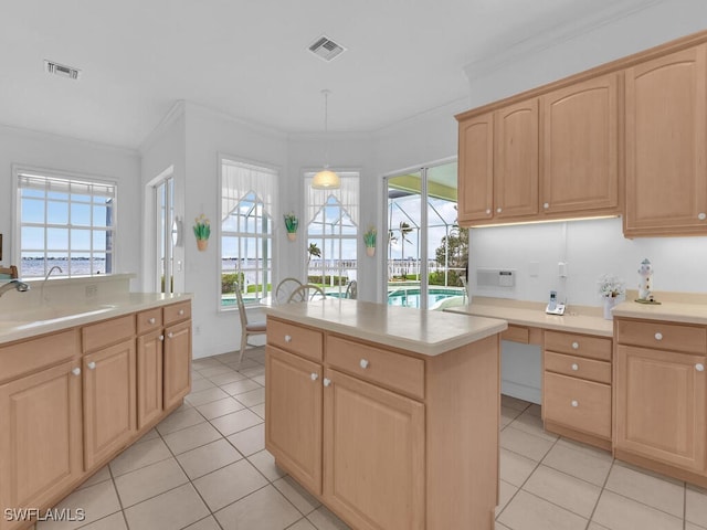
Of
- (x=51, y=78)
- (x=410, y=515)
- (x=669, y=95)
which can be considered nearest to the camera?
(x=410, y=515)

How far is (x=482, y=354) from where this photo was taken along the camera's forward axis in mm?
1460

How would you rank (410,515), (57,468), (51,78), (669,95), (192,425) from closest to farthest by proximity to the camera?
(410,515) < (57,468) < (669,95) < (192,425) < (51,78)

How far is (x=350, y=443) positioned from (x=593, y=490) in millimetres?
1438

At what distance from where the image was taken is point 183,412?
2801 mm

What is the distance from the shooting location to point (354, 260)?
5324 mm

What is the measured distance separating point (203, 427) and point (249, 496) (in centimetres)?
93

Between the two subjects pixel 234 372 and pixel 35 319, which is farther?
pixel 234 372

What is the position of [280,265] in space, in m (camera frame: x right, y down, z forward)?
(-1.11, 0.01, 5.18)

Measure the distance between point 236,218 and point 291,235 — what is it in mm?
803

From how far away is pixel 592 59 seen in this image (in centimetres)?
261

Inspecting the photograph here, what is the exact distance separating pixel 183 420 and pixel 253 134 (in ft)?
12.4

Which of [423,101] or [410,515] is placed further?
[423,101]

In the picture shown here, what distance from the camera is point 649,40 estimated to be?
2.38m

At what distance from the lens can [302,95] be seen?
4027 mm

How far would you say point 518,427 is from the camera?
2557mm

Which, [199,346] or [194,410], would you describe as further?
[199,346]

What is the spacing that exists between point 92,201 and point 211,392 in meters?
4.67

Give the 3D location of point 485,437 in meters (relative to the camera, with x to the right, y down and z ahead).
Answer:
(0.57, 0.75, 1.48)

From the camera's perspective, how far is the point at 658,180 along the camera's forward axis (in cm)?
212

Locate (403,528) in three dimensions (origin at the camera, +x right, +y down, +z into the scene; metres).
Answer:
(0.19, 0.98, 1.27)

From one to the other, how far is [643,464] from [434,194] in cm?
338

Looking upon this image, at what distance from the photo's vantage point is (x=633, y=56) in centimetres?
220
